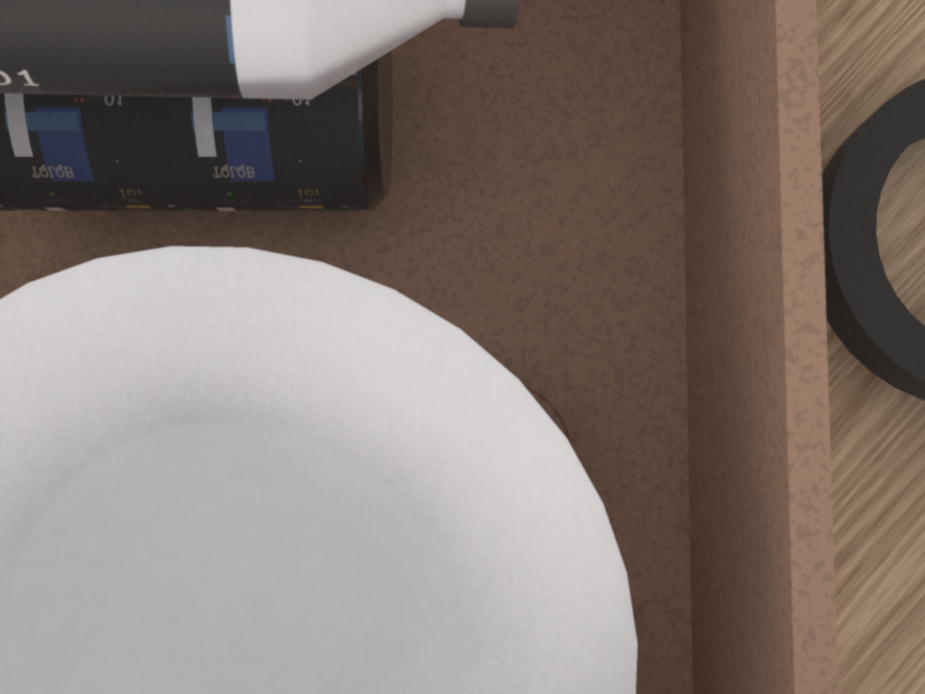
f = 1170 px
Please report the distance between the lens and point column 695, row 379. 14.0 inches
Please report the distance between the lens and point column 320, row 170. 12.8 inches
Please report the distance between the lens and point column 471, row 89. 15.0 inches
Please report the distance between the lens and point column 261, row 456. 10.7 inches
